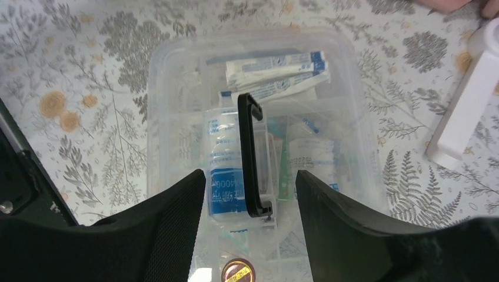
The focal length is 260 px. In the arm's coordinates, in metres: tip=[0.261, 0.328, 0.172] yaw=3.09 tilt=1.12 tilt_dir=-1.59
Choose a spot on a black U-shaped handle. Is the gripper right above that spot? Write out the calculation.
Black U-shaped handle: at (250, 111)
Going straight down, the gripper lands at: (250, 175)
Offset right in the picture ~ 0.000 m
Offset up in the picture ~ 0.041 m
Picture right, in the arm's axes = (cos(yaw), sin(yaw)) = (cos(3.09), sin(3.09)) = (-0.999, 0.052)
Picture up, in the arm's axes = (-sin(yaw), cos(yaw)) = (-0.052, -0.999)
Move = offset right * picture right + offset up * picture up = 0.000 * (-0.999, 0.052) + 0.041 * (-0.052, -0.999) = (-0.002, -0.041) m
Target = tip + move = (0.261, 0.328) + (-0.002, -0.041) = (0.259, 0.287) m
Length of the move = sqrt((-0.002)**2 + (-0.041)**2) = 0.041 m
Lined up (within 0.02 m)? 0.041 >= 0.02, so no
